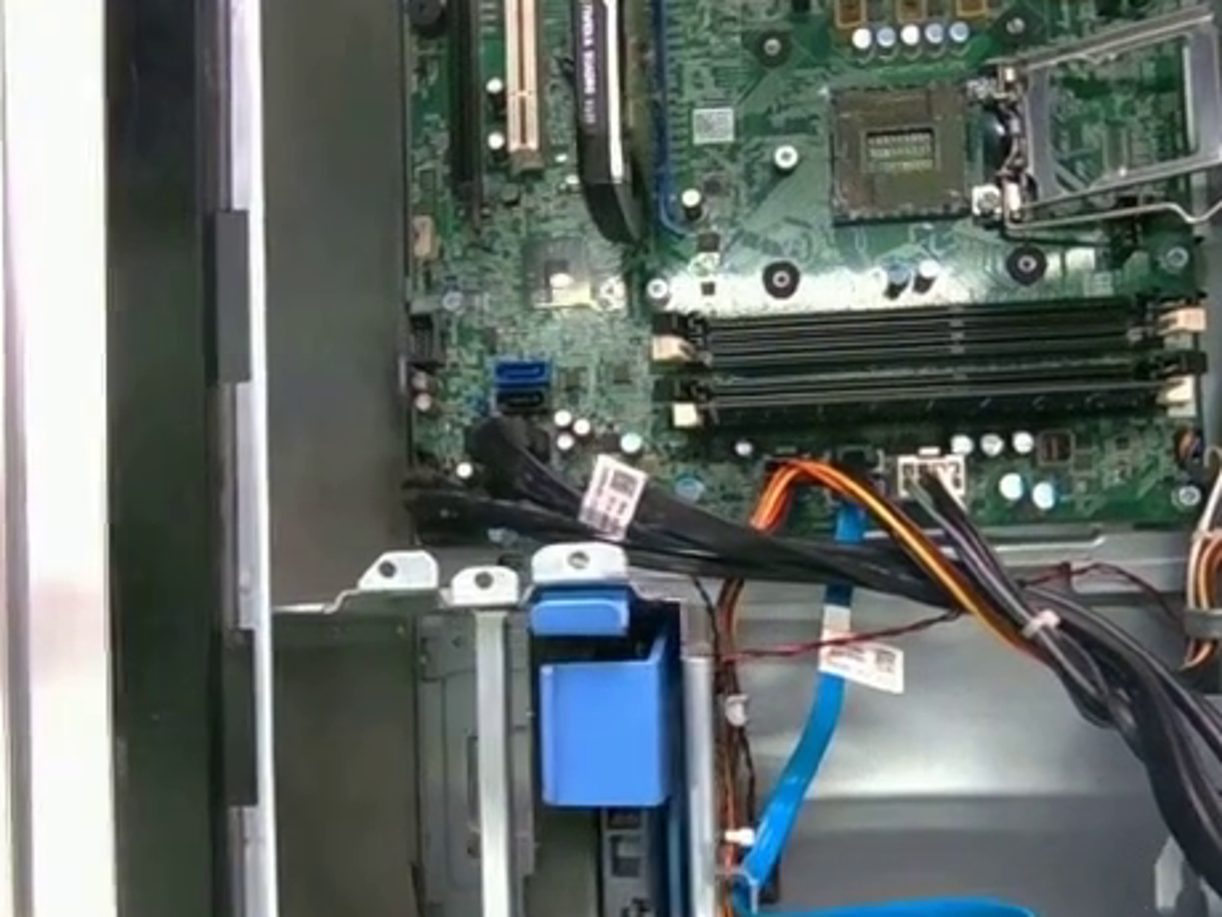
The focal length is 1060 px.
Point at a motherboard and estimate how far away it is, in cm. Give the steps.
Position in the image: (763, 195)
Edges: (413, 227), (1196, 227)
Apparent size = 1196 - 413 = 783 px
True size ≈ 24.4 cm
Distance = focal length · true size / apparent size = 1060 · 24.4 / 783 = 33.0 cm
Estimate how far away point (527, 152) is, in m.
0.33
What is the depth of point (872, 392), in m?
0.32
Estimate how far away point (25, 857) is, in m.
0.38
